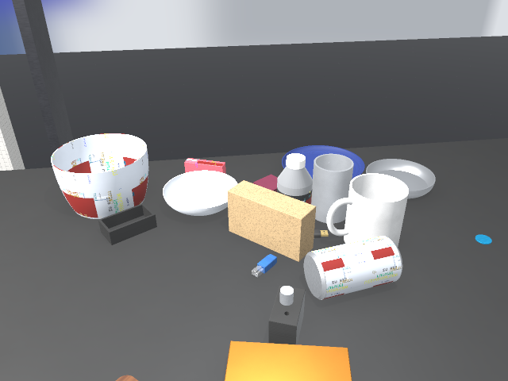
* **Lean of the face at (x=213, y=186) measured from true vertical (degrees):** 54
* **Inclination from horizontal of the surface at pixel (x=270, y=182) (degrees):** 0
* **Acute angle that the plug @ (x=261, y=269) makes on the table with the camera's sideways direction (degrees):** 51
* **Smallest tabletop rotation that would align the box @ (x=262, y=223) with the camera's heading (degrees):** 54
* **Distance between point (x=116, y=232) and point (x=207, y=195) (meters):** 0.19
